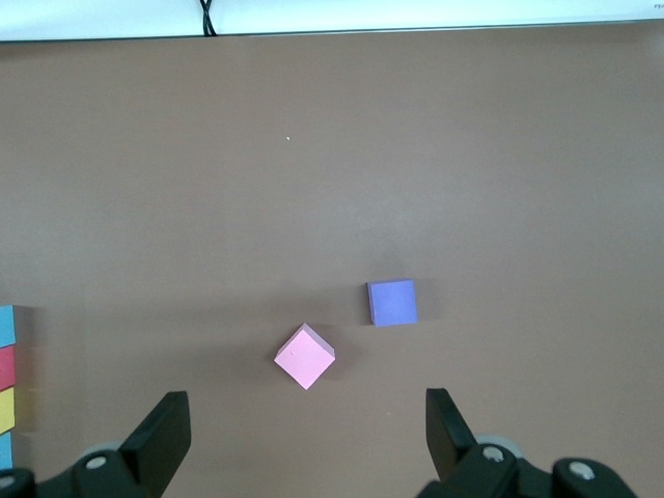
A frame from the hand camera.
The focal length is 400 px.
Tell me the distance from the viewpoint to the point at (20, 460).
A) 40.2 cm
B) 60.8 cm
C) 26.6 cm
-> B)
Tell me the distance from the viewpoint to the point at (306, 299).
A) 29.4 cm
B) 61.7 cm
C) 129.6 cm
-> B)
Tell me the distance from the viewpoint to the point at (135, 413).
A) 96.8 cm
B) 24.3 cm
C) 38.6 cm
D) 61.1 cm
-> D)
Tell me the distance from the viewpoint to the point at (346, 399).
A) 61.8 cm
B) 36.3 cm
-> A)
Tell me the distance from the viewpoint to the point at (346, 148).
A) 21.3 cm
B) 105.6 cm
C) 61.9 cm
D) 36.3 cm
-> C)
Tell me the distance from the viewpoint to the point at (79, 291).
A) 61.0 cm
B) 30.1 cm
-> A)
